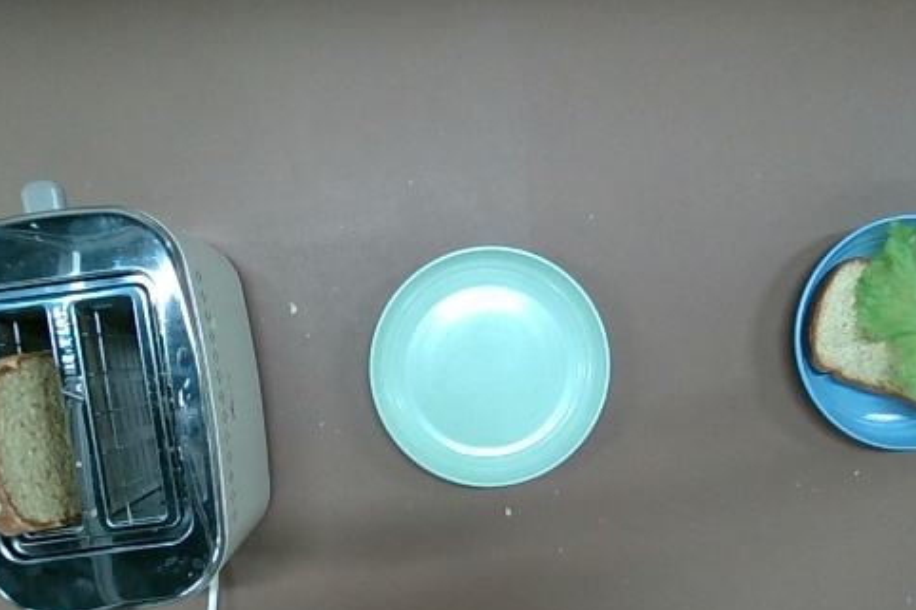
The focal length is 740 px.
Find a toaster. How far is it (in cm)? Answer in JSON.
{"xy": [139, 316], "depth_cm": 43.6}
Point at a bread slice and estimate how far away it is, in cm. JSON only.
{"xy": [18, 445], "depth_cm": 41.9}
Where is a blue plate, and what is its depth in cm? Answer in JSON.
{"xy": [878, 420], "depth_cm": 63.2}
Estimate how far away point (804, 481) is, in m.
0.646
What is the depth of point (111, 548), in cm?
44.7
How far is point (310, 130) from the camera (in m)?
0.610
